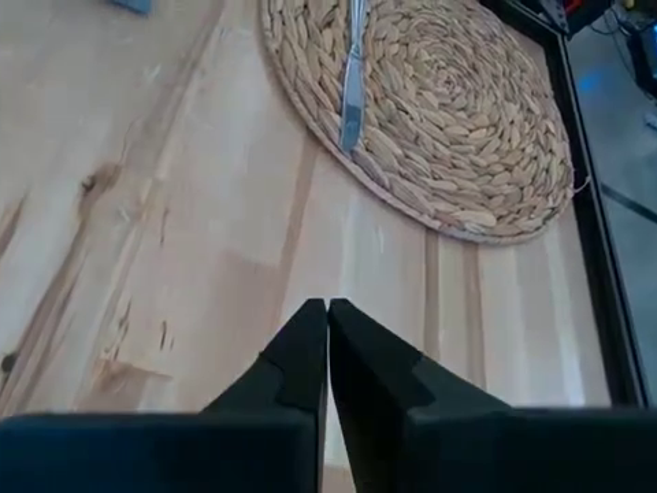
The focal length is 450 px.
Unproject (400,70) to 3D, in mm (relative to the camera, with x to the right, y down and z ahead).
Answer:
(63, -157, 406)

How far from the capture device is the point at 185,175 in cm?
27.0

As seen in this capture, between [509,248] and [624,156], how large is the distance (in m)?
2.022

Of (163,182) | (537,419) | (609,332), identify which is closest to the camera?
(537,419)

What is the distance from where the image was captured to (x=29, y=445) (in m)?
0.031

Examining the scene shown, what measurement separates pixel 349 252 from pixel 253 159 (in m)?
0.091

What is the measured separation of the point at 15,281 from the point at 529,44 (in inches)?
23.31

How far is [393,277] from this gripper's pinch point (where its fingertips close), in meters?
0.214

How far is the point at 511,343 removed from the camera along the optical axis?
34.9 centimetres

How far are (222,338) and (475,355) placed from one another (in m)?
0.186

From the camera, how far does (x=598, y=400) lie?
37.1 cm

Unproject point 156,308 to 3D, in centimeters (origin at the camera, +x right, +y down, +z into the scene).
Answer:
(-9.2, 3.3, 22.9)

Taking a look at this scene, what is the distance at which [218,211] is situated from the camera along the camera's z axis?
271 mm

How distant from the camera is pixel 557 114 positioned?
1.650 feet

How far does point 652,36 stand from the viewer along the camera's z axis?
8.334ft

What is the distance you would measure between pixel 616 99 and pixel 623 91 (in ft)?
0.382

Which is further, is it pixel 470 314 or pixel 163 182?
pixel 470 314

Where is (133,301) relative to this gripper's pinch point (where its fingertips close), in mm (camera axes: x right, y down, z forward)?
(-102, 10, 115)

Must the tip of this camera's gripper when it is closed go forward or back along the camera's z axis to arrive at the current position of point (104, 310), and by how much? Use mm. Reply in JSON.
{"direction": "forward", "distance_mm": 107}

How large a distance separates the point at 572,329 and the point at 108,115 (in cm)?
39.0

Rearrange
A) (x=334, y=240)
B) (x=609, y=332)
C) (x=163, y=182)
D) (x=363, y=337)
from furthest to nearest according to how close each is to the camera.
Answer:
1. (x=609, y=332)
2. (x=334, y=240)
3. (x=163, y=182)
4. (x=363, y=337)

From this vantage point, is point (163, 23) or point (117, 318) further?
point (163, 23)

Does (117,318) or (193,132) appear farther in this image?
(193,132)

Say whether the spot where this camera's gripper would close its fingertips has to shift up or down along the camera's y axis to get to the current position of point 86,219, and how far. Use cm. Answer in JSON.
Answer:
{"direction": "up", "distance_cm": 3.3}

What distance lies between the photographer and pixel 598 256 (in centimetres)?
43.6

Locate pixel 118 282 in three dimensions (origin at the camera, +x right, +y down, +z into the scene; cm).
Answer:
(-11.1, 1.9, 22.5)

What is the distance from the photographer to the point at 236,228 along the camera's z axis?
273 millimetres
